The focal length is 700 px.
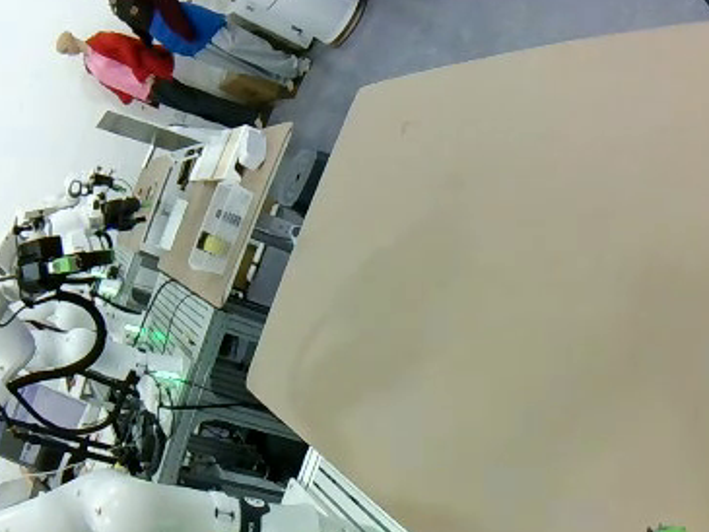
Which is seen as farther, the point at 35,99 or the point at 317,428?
the point at 35,99

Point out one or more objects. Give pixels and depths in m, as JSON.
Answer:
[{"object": "table", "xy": [673, 266], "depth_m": 0.553}]

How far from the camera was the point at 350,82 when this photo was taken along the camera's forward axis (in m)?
4.017

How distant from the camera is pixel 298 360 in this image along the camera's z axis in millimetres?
1112

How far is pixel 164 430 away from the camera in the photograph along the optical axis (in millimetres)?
2117

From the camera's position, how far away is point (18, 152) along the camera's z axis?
4.819 meters

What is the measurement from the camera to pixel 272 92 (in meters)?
5.110

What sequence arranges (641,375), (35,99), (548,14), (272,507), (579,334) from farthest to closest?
(35,99), (548,14), (272,507), (579,334), (641,375)

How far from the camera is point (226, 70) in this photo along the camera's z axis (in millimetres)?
5179

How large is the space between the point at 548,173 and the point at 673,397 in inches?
12.28

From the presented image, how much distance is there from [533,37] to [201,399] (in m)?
1.745

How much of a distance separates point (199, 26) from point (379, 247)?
4067 mm

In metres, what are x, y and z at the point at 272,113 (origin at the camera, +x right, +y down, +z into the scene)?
(-0.616, -1.143, 5.165)

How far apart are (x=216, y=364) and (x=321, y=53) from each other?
3006 millimetres

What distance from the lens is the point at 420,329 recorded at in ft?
2.776

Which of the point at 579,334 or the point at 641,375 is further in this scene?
the point at 579,334

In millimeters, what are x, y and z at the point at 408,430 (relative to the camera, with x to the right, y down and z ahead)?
(62, 189, 793)

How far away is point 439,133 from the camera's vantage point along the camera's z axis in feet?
3.231
